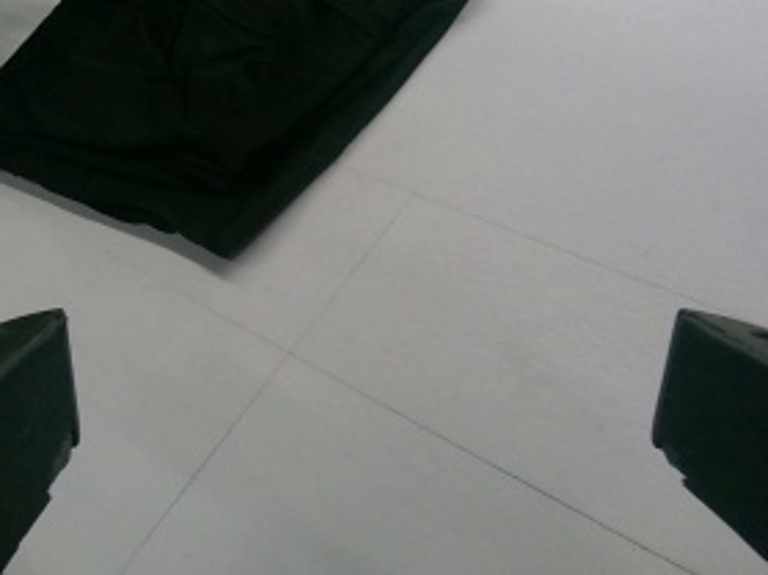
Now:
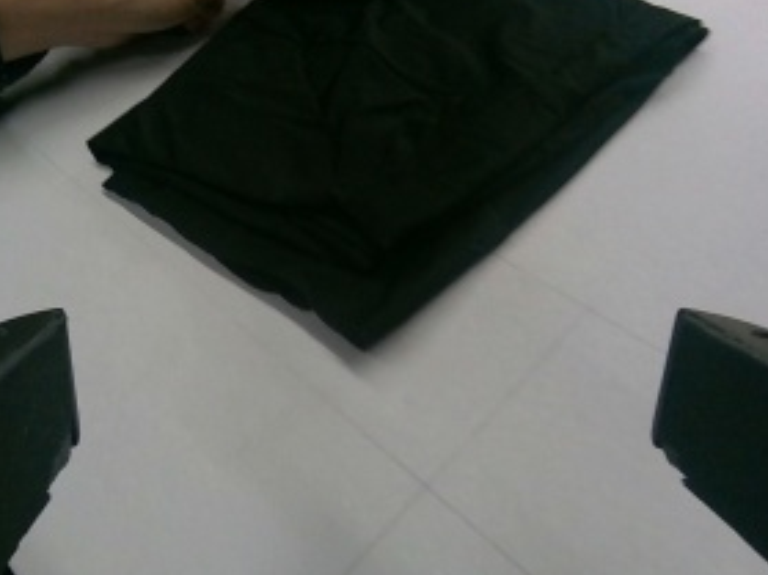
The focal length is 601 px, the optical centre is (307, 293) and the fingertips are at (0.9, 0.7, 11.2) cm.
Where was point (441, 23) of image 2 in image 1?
out of view
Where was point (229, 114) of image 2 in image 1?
[80, 77]
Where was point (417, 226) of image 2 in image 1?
[262, 147]
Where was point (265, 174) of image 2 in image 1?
[120, 125]
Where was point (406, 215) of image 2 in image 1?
[251, 140]
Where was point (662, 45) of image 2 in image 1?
out of view
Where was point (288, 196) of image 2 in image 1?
[143, 141]
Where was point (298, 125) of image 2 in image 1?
[147, 79]
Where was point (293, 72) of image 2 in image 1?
[137, 33]
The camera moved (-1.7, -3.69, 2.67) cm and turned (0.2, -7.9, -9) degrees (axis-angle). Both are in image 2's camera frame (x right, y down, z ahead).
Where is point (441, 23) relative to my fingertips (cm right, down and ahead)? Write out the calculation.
Same point in image 1: out of view, so can't triangulate
Depth ≈ 31.8 cm
Right of the camera ≈ 7.2 cm
Down from the camera ≈ -14.4 cm
Offset = (right, down, depth) - fingertips = (7.2, -14.4, 31.8) - (0.9, 0.7, 11.2) = (6.3, -15.1, 20.6) cm
Would the fingertips close on that exact spot? no
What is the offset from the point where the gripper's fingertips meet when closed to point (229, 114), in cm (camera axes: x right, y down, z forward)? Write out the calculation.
Same point in image 1: (80, 77)
Lens distortion: small
Without the rotation = (80, 77) rotated by (-0.2, 7.9, 9) degrees = (205, 62)
Shift in y = 62 - 114 = -52 px
Pixels from centre = 62 - 293 = -231 px
Depth = (focal length * move down - pixels from centre * move ahead) / shift = (601 * (-3.69) - (-231) * 2.67) / (-52) = (-2217.69 - (-616.77)) / (-52) = -1600.92 / (-52) = 30.8 cm
Right of the camera = (x - centre x) * depth / focal length = (229 - 307) * 30.8 / 601 = -4.0 cm
Down from the camera = (y - centre y) * depth / focal length = (114 - 293) * 30.8 / 601 = -9.2 cm
Offset = (right, down, depth) - fingertips = (-4.0, -9.2, 30.8) - (0.9, 0.7, 11.2) = (-4.9, -9.9, 19.6) cm
Would the fingertips close on that exact spot? no
